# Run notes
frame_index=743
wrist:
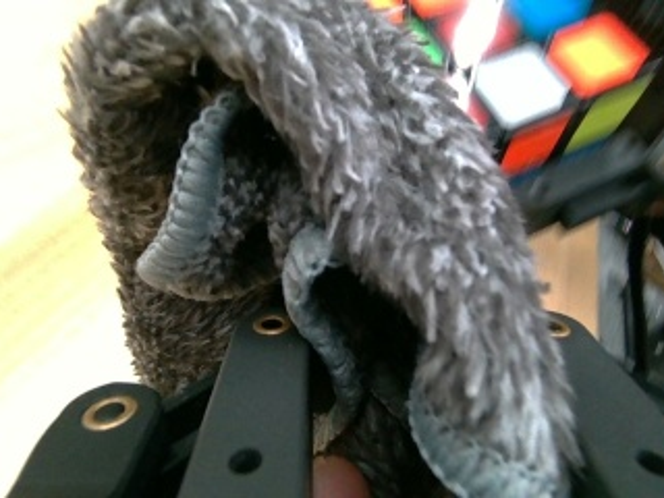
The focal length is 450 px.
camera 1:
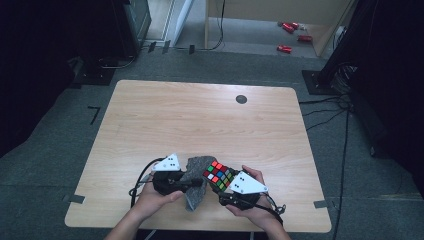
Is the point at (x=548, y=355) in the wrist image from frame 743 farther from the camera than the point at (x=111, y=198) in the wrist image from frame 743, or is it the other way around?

The point at (x=111, y=198) in the wrist image from frame 743

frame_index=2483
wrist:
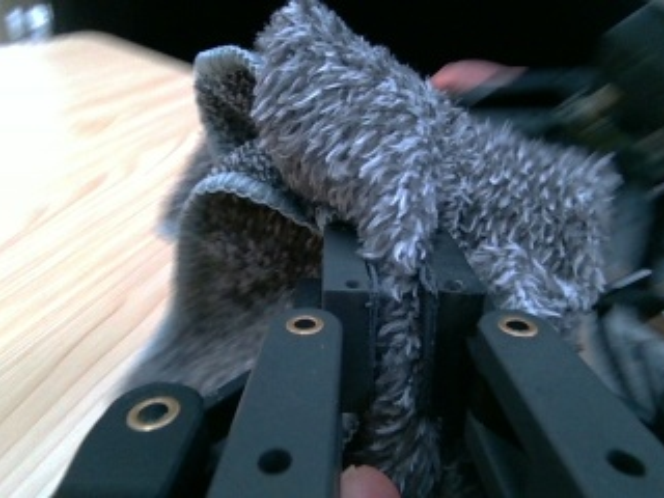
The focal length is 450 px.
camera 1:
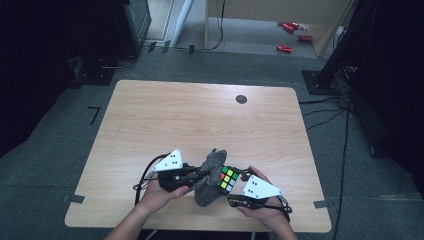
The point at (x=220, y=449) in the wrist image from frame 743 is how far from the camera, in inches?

2.1 in

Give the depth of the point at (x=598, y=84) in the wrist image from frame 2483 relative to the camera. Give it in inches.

6.4 in

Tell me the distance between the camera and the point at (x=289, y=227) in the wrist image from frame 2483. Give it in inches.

4.9 in

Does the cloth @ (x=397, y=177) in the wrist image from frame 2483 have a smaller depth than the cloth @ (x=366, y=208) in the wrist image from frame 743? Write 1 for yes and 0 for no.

0

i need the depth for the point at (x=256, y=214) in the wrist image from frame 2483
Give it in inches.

5.1 in

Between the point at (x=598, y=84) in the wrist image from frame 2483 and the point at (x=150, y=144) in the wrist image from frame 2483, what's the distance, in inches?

13.0 in

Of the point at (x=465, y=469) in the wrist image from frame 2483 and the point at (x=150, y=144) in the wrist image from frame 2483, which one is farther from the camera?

The point at (x=150, y=144) in the wrist image from frame 2483

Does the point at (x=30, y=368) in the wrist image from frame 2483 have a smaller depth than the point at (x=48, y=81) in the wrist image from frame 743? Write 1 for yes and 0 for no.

1

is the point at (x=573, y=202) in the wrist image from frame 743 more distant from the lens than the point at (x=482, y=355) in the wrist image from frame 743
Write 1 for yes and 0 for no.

1

